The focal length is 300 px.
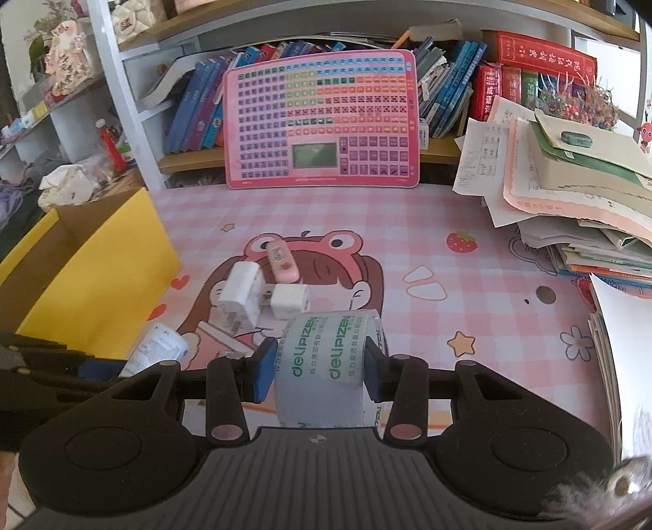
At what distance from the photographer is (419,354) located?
23.6 centimetres

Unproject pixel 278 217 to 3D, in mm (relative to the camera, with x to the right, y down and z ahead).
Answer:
(-52, -73, 413)

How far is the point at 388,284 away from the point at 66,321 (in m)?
0.31

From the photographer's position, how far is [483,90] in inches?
14.51

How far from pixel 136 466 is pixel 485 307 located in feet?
0.95

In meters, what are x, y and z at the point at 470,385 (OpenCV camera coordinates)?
(0.043, 0.032, 0.072)

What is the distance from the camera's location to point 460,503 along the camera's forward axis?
3.5 centimetres

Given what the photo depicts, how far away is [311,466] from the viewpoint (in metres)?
0.05

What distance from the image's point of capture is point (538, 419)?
0.166 ft

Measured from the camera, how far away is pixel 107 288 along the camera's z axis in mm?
246

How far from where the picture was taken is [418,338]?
247 mm

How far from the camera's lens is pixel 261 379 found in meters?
0.10

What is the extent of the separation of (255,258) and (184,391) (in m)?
0.28

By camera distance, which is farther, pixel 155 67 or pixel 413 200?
pixel 155 67

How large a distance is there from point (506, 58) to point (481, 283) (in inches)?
15.74

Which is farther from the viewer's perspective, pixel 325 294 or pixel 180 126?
pixel 180 126

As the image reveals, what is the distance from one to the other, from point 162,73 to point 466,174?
683 millimetres

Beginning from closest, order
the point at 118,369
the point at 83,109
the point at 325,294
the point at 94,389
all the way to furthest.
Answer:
1. the point at 94,389
2. the point at 118,369
3. the point at 325,294
4. the point at 83,109

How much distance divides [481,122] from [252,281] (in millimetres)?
410

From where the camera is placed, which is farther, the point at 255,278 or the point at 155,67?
the point at 155,67

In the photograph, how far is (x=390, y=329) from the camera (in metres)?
0.26

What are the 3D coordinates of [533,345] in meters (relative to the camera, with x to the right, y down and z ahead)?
(0.194, 0.067, 0.216)

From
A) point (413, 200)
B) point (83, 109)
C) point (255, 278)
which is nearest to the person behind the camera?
point (255, 278)
